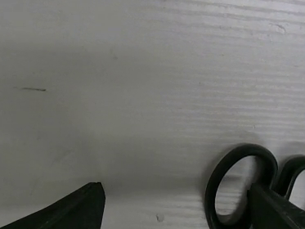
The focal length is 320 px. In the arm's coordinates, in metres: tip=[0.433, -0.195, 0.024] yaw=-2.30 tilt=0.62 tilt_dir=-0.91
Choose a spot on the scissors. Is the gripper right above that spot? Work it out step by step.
Scissors: at (240, 200)
Where the gripper would land: (175, 186)
Error right in the picture ≈ 0.033 m
Error up in the picture ≈ -0.010 m
Picture right, in the arm's axes = (cos(yaw), sin(yaw)) = (cos(-2.30), sin(-2.30)) = (-0.666, -0.746)
Picture up, in the arm's axes = (-sin(yaw), cos(yaw)) = (0.746, -0.666)
Move = error right * picture right + error up * picture up = 0.033 * (-0.666, -0.746) + (-0.010) * (0.746, -0.666) = (-0.029, -0.018) m
Target = tip + move = (0.433, -0.195) + (-0.029, -0.018) = (0.404, -0.213) m
Length of the move = sqrt((-0.029)^2 + (-0.018)^2) = 0.034 m
Lined up (within 0.02 m)? 0.034 >= 0.02, so no
